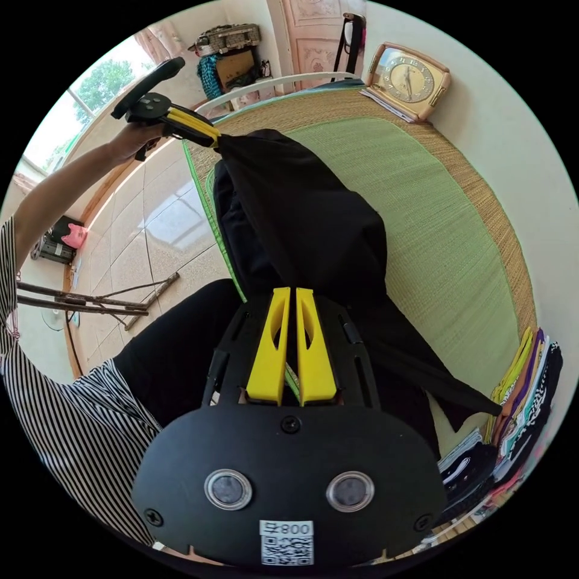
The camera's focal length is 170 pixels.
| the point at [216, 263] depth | 101.4 centimetres. |
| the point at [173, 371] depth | 26.8 centimetres. |
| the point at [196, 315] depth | 32.6 centimetres. |
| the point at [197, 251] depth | 103.6 centimetres. |
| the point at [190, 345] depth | 29.9 centimetres. |
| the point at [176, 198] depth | 109.2 centimetres. |
